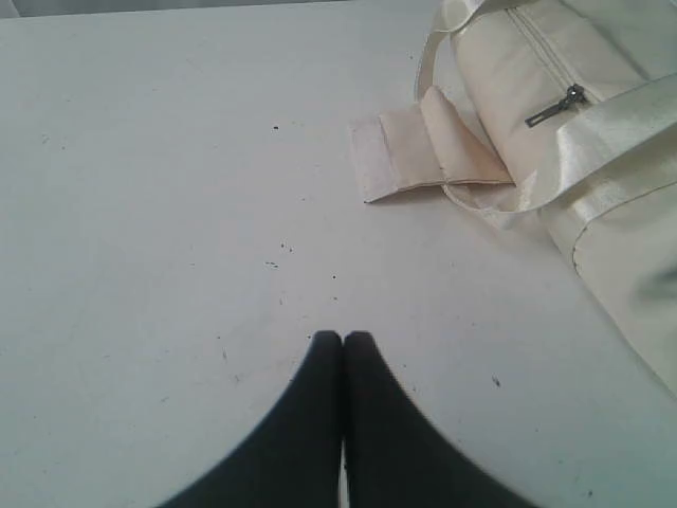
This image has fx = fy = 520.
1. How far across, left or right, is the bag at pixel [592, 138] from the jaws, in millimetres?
127 mm right.
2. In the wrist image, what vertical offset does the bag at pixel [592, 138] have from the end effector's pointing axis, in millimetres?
23 mm up.
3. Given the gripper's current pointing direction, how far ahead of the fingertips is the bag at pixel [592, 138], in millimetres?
162 mm.
